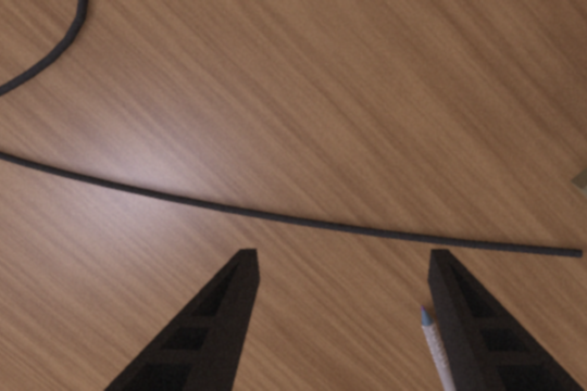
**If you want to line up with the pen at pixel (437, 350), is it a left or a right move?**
right

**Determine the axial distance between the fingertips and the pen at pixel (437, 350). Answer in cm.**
7.0

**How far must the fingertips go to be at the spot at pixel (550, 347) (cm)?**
16.7

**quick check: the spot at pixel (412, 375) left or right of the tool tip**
right

